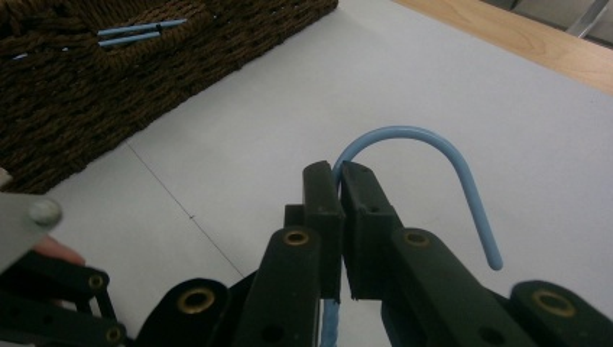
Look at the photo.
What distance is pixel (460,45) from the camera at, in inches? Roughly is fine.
12 inches.
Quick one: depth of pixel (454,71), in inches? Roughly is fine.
11 inches.
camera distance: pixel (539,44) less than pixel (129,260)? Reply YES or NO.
NO.
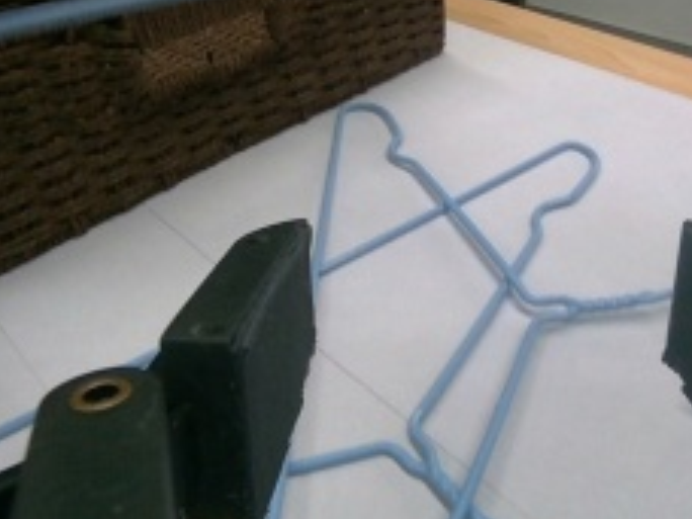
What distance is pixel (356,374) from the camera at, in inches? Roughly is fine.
11 inches.
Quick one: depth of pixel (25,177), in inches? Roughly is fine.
13 inches.
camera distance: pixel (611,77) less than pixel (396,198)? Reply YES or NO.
NO.
